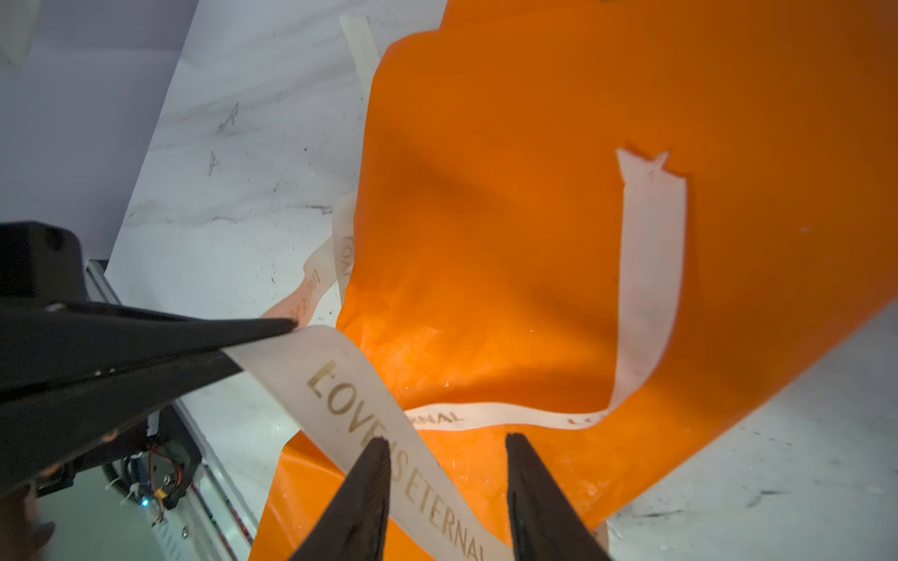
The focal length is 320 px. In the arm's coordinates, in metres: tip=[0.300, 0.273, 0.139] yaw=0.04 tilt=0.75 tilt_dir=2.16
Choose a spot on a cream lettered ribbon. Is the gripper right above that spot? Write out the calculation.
Cream lettered ribbon: at (350, 384)
Where the gripper would land: (510, 394)
Gap right in the picture: about -0.029 m
Gap up in the picture: about 0.017 m
Picture right, in the arm's axes = (cos(yaw), sin(yaw)) = (cos(0.04), sin(0.04)) = (0.999, 0.040)
Picture up, in the arm's axes = (-sin(yaw), cos(yaw)) = (-0.040, 0.999)
Move = gap right * picture right + gap up * picture up = -0.029 * (0.999, 0.040) + 0.017 * (-0.040, 0.999) = (-0.030, 0.016) m
Target = tip + move = (0.300, 0.273) + (-0.030, 0.016) = (0.270, 0.289) m
Distance to move = sqrt((-0.030)^2 + 0.016^2) = 0.034 m
Lined up (within 0.02 m)? 0.034 >= 0.02, so no
